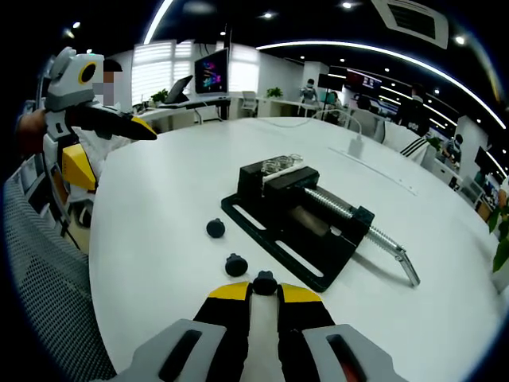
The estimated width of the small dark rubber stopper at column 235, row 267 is 0.017m.
